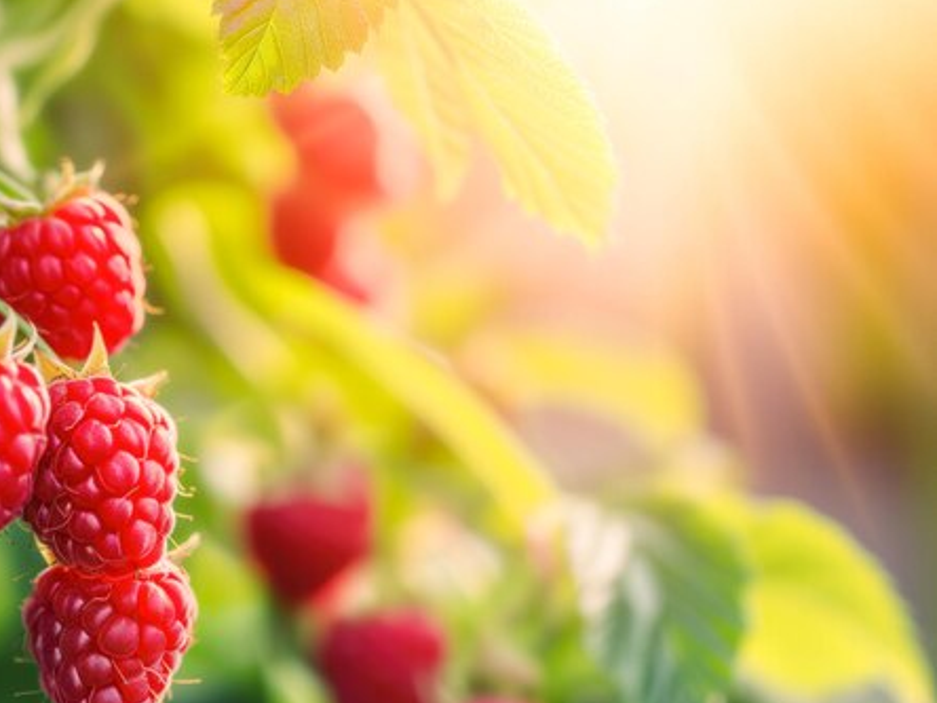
What is the maximum extent of the raspberry located at (106, 478)? A rough figure will do.

2 cm.

Does the raspberry located at (106, 478) measure wider than 3 cm across? True or false?

False.

Which has the lower depth value, the raspberry located at (106, 478) or the blurred raspberry located at (385, 674)?

The raspberry.

What distance separates the raspberry located at (106, 478) from the blurred raspberry located at (385, 674)? A rough figure will do.

14 cm.

I'd like the distance from the camera to the raspberry cluster located at (41, 461). A rough figure will do.

26 cm.

Let me know the depth of the green leaf located at (661, 613). A rough figure will do.

37 cm.

